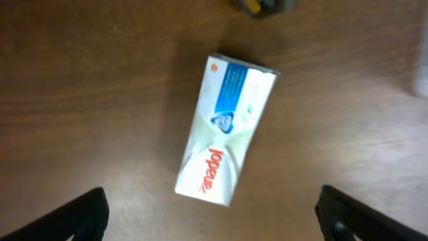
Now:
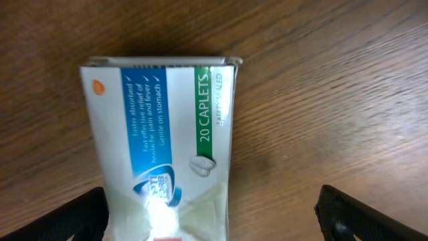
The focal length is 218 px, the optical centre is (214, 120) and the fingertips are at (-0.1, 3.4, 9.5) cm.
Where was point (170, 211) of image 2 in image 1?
[223, 136]
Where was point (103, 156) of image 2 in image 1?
[201, 99]
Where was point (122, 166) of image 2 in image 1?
[210, 106]
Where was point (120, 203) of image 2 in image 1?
[201, 124]
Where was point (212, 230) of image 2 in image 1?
[238, 152]
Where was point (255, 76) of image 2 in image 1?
[281, 82]
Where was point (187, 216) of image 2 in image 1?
[230, 141]
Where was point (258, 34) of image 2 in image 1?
[289, 61]
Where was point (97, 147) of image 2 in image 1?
[200, 94]
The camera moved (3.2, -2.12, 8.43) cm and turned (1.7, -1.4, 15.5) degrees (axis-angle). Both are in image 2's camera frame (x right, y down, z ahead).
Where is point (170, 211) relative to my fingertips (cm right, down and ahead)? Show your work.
Match in image 1: (223, 136)
Lens distortion: small
With the camera's turn undone = (223, 136) rotated by (-1.7, 1.4, -15.5) degrees = (233, 139)
Disparity in y = 139 − 211 = -72 px
Pixels from centre = 139 − 120 = 19 px
Depth = (focal length × move down − pixels from centre × move ahead) ÷ disparity = (218 × (-2.12) − 19 × 8.43) ÷ (-72) = (-462.16 − 160.17) ÷ (-72) = -622.33 ÷ (-72) = 8.6 cm
Right of the camera = (x − centre x) × depth ÷ focal length = (170 − 214) × 8.6 ÷ 218 = -1.7 cm
Down from the camera = (y − centre y) × depth ÷ focal length = (211 − 120) × 8.6 ÷ 218 = 3.6 cm
From the fingertips = (right, down, depth) − fingertips = (-1.7, 3.6, 8.6) − (-0.1, 3.4, 9.5) = (-1.6, 0.2, -0.9) cm
If I closed now, would that point be between the fingertips? yes
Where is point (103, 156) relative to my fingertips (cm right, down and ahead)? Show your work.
Match in image 1: (201, 99)
Lens distortion: small
With the camera's turn undone = (201, 99) rotated by (-1.7, 1.4, -15.5) degrees = (202, 109)
Disparity in x = 202 − 103 = 99 px
Pixels from centre = 202 − 214 = -12 px
Depth = (focal length × move right − pixels from centre × move ahead) ÷ disparity = (218 × 3.2 − (-12) × 8.43) ÷ 99 = (697.6 − (-101.16)) ÷ 99 = 798.76 ÷ 99 = 8.1 cm
Right of the camera = (x − centre x) × depth ÷ focal length = (103 − 214) × 8.1 ÷ 218 = -4.1 cm
Down from the camera = (y − centre y) × depth ÷ focal length = (156 − 120) × 8.1 ÷ 218 = 1.3 cm
From the fingertips = (right, down, depth) − fingertips = (-4.1, 1.3, 8.1) − (-0.1, 3.4, 9.5) = (-4.0, -2.1, -1.4) cm
If I closed now, would that point be between the fingertips? no
